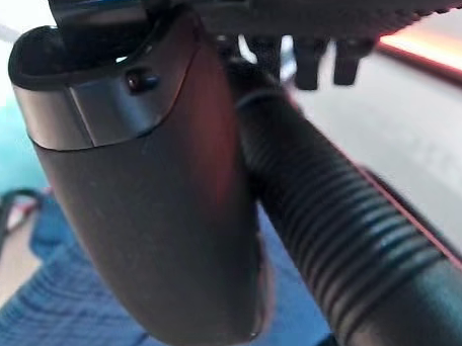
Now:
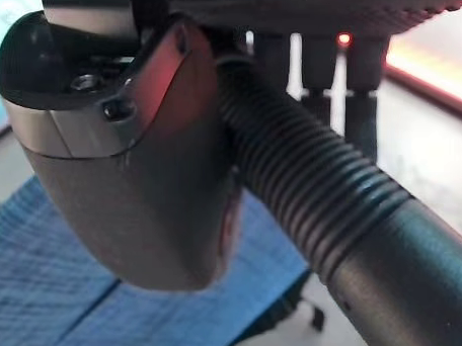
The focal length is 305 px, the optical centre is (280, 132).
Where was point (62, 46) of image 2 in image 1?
on the gripper
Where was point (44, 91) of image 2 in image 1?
on the gripper
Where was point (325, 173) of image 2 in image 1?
moved
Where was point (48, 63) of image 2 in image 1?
on the gripper
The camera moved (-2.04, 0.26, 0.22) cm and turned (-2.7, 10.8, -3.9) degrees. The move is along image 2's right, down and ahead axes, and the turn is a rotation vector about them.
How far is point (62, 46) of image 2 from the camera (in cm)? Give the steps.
Same point in image 1: it moves with the camera, so can't triangulate
Depth by eye ≈ 6.2 cm
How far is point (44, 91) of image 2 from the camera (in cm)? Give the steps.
Same point in image 1: it moves with the camera, so can't triangulate
Depth by eye ≈ 5.7 cm
